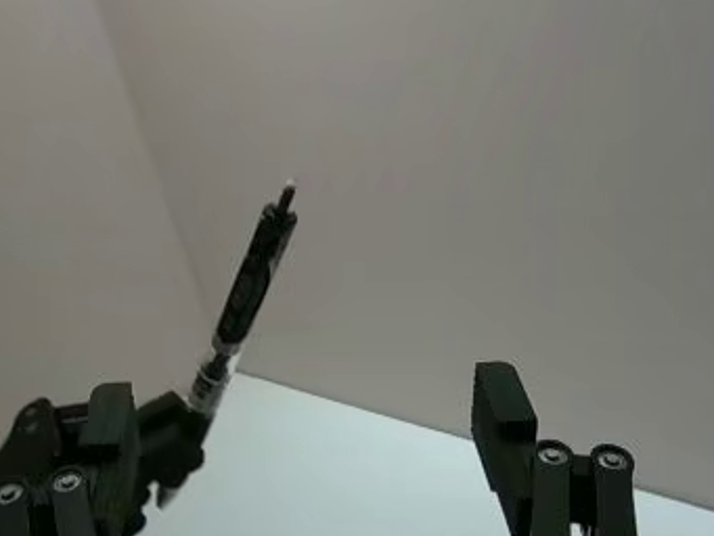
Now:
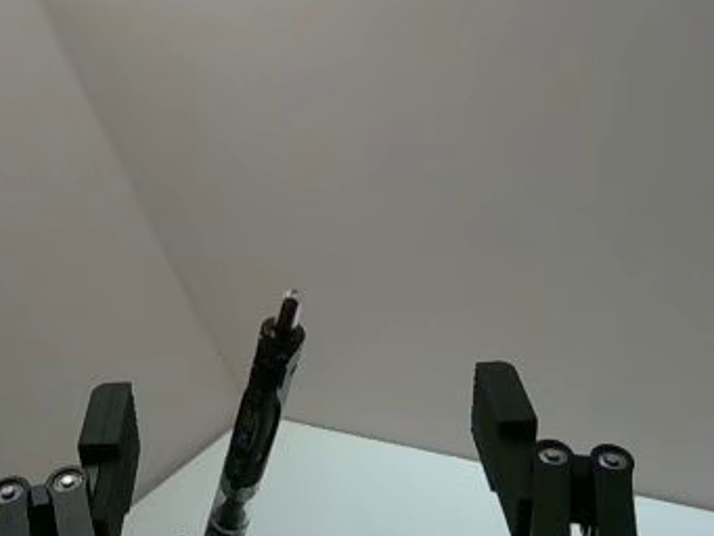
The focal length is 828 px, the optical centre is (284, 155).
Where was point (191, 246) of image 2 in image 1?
[193, 202]
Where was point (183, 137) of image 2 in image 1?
[200, 96]
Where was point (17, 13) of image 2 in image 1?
out of view
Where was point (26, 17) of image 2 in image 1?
out of view
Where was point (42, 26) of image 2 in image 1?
out of view
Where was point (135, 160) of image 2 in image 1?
[150, 114]
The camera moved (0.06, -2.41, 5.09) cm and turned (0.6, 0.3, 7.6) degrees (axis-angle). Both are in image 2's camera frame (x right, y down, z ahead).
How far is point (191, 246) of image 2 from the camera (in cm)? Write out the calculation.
Same point in image 1: (193, 202)
Lens distortion: small
Corrected for the turn = (193, 202) rotated by (-0.6, -0.3, -7.6) degrees = (196, 223)
Disparity in y = 223 - 246 = -23 px
Pixels from centre = 223 - 155 = 68 px
Depth = (focal length · move down - pixels from centre · move ahead) / disparity = (828 · (-2.41) - 68 · 5.09) / (-23) = (-1995.48 - 346.12) / (-23) = -2341.6 / (-23) = 101.8 cm
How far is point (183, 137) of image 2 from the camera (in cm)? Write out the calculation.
Same point in image 1: (200, 96)
Lens distortion: small
Corrected for the turn = (200, 96) rotated by (-0.6, -0.3, -7.6) degrees = (189, 117)
Disparity in y = 117 - 137 = -20 px
Pixels from centre = 117 - 155 = -38 px
Depth = (focal length · move down - pixels from centre · move ahead) / disparity = (828 · (-2.41) - (-38) · 5.09) / (-20) = (-1995.48 - (-193.42)) / (-20) = -1802.06 / (-20) = 90.1 cm
